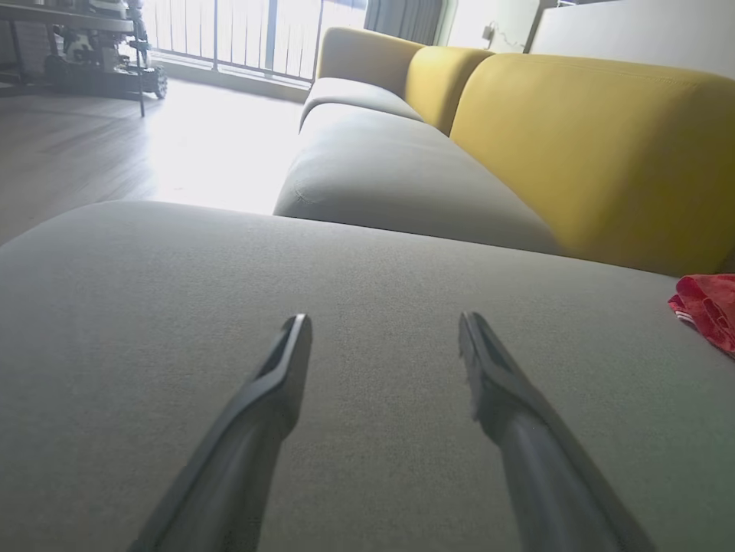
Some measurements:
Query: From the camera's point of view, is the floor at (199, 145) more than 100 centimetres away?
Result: yes
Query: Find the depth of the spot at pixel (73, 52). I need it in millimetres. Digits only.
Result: 2465
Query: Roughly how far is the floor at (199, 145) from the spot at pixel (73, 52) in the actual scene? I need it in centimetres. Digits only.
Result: 138.2
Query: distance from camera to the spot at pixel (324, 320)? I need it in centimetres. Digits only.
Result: 30.4
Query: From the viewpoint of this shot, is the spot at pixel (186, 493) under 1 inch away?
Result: no
